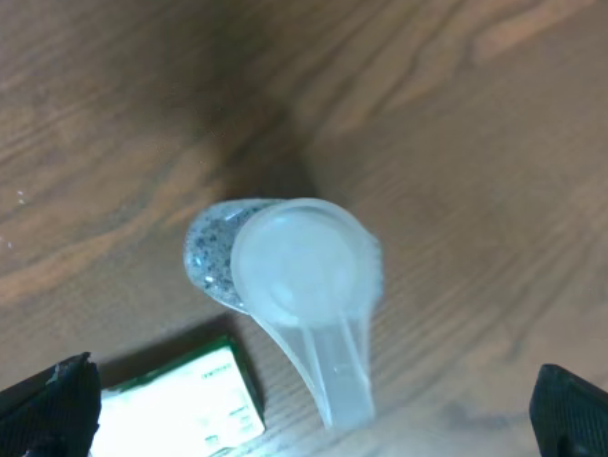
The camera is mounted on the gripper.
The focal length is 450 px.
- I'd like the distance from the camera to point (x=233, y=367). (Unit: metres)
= 0.240
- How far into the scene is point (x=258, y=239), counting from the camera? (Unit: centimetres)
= 14.7
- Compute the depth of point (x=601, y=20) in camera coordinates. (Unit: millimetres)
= 300
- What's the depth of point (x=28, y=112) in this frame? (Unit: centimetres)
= 26.0
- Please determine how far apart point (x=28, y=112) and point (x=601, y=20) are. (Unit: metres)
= 0.372
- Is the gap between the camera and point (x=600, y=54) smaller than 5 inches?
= no
